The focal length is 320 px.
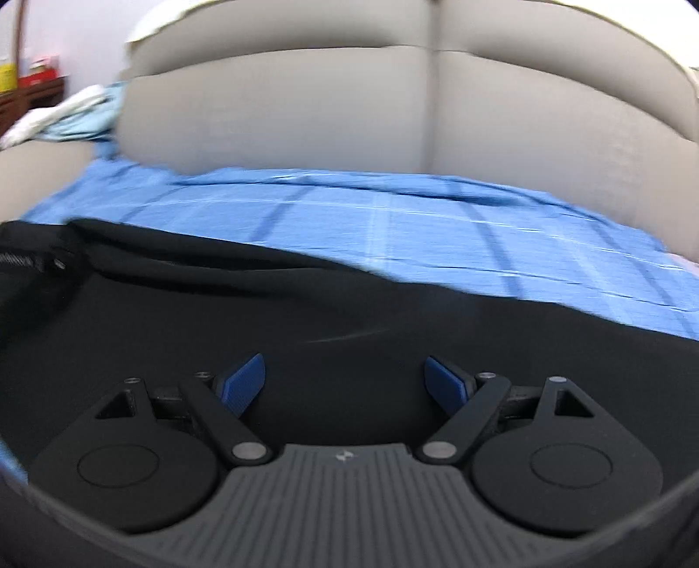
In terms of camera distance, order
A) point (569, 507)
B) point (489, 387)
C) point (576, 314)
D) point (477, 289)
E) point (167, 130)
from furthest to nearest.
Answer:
point (167, 130)
point (477, 289)
point (576, 314)
point (489, 387)
point (569, 507)

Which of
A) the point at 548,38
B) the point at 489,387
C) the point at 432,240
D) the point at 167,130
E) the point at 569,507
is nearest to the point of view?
the point at 569,507

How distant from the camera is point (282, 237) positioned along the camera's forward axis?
0.293 metres

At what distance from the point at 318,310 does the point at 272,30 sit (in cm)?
54.3

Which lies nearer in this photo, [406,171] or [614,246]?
[614,246]

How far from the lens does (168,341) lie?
15.8 cm

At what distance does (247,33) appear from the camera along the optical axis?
456 mm

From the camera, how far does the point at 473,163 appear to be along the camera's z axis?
458mm

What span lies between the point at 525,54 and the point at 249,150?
0.490 m

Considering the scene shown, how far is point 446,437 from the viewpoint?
0.063 meters

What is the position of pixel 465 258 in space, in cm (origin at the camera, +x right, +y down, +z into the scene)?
(9.8, -1.9, 27.0)

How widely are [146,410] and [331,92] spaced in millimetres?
506

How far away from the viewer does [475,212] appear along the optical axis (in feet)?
1.223

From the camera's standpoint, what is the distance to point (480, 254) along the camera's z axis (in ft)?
0.911

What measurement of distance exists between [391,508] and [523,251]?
0.300 meters

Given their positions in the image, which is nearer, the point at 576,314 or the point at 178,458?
the point at 178,458

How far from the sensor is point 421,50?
447mm

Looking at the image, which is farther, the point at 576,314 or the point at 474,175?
the point at 474,175

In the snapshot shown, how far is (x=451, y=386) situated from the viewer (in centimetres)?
10.8

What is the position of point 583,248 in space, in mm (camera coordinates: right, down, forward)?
(262, -37, 305)

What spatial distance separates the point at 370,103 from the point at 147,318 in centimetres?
43.7

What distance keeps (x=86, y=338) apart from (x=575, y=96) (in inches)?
26.39

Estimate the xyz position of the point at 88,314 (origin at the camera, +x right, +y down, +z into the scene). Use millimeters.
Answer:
(-172, 22, 168)
